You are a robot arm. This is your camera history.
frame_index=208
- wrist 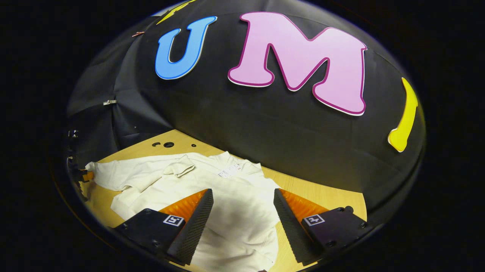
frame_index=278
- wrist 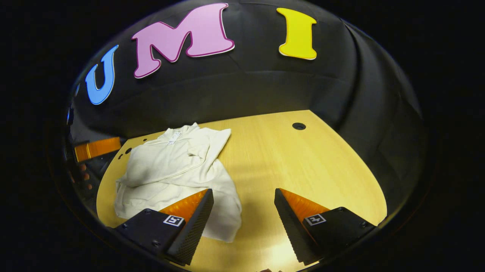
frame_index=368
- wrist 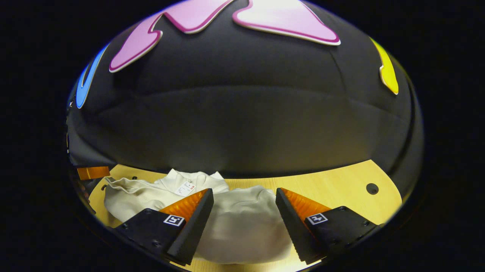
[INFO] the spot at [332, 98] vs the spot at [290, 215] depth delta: 5.8 centimeters
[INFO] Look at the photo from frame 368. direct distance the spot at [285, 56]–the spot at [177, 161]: 31.2 centimeters
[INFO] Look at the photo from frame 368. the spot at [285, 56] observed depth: 10.6 centimeters
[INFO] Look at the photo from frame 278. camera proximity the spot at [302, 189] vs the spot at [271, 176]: The spot at [302, 189]
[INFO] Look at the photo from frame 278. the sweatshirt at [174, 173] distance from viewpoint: 29.0 centimeters
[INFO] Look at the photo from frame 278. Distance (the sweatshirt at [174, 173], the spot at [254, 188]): 22.1 centimeters
